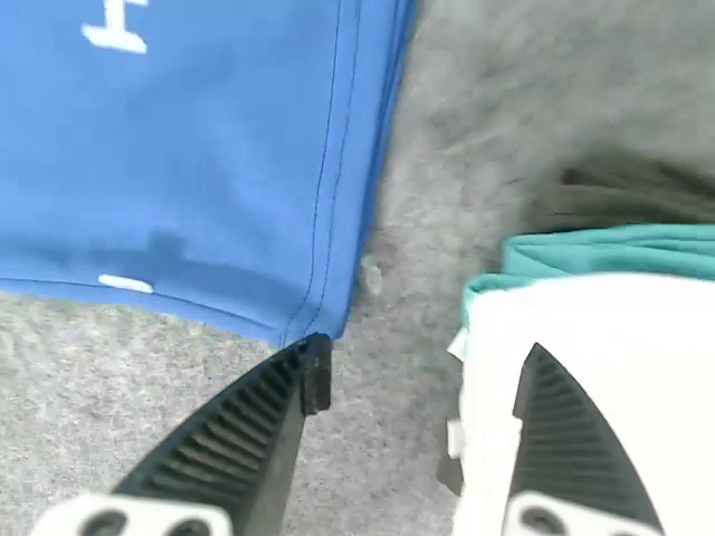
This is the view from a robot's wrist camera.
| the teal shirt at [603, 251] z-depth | 16 centimetres |
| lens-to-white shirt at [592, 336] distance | 15 centimetres |
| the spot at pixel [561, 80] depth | 17 centimetres |
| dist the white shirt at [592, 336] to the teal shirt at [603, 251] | 3 centimetres |
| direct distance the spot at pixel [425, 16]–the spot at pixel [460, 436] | 15 centimetres |
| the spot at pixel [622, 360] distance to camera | 15 centimetres |
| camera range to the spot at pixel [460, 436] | 19 centimetres |
